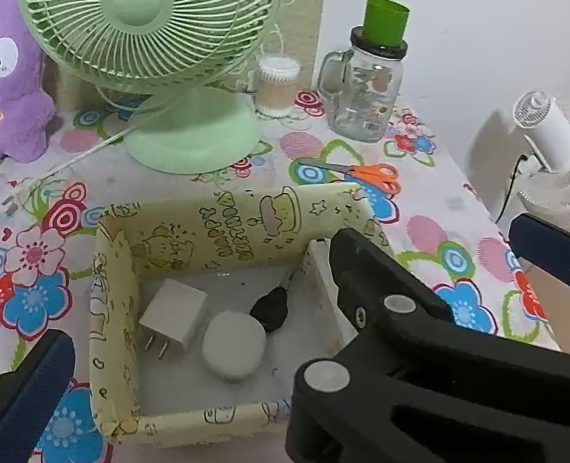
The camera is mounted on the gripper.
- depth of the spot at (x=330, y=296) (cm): 27.5
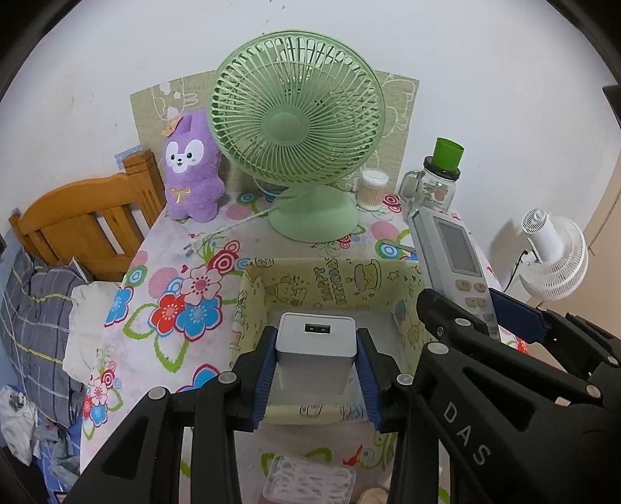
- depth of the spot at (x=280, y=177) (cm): 30.5
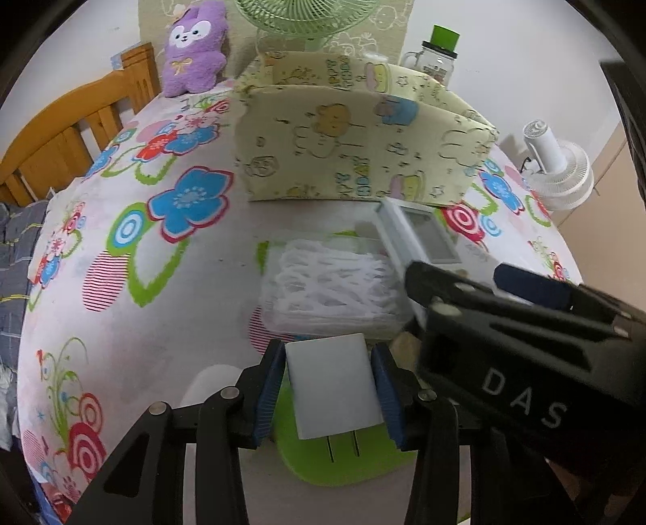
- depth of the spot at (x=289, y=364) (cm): 10.4
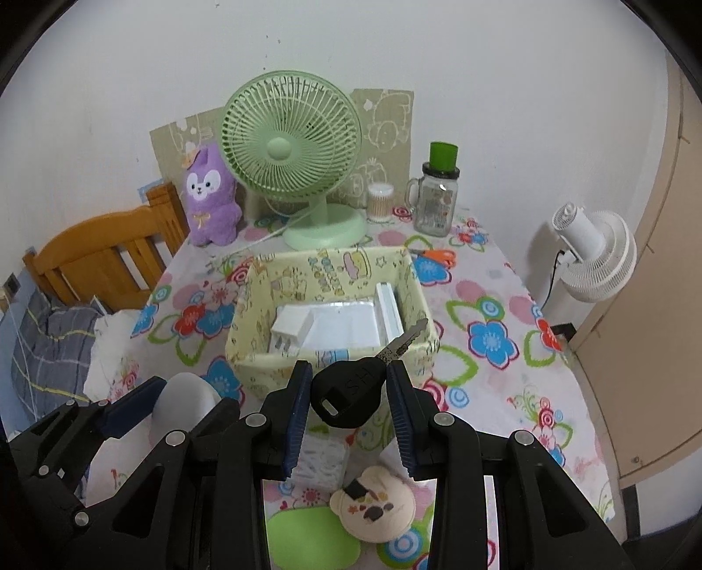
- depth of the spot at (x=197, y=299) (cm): 42.2
